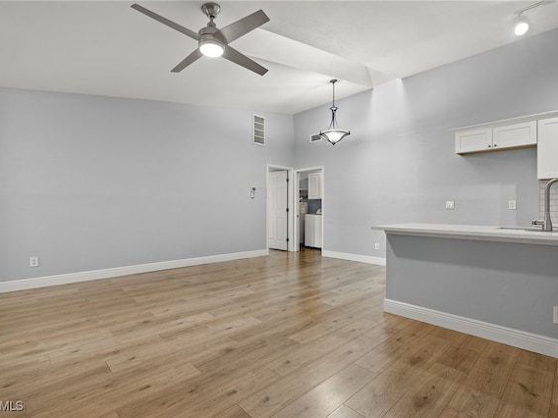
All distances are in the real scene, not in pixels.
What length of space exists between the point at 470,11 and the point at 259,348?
13.8 feet

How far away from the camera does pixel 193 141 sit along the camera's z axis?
574cm

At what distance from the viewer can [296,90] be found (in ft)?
18.2

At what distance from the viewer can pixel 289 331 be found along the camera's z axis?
108 inches

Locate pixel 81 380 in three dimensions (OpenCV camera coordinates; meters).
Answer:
(-1.38, 1.19, 1.96)

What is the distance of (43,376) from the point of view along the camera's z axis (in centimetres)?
200

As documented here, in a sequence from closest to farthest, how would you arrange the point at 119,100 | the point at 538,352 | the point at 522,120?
the point at 538,352 → the point at 522,120 → the point at 119,100

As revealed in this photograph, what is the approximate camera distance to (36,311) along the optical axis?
3.27m

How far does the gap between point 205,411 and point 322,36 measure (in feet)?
13.2

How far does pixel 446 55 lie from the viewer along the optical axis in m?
4.44

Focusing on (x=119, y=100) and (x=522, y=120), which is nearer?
(x=522, y=120)

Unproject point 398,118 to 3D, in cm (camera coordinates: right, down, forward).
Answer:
(220, -169, 541)

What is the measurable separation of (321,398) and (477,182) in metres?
4.13

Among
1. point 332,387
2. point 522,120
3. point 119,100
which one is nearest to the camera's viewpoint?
point 332,387

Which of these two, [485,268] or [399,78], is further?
[399,78]

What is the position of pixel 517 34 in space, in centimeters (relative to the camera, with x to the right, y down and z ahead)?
(294, -216, 366)

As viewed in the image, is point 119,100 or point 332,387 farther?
point 119,100

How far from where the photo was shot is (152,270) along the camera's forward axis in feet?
17.1

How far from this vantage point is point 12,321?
118 inches

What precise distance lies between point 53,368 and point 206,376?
1.18 meters

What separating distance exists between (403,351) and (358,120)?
4.77 meters

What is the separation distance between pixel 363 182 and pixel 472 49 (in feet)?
8.75

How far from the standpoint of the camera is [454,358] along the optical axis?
227 cm
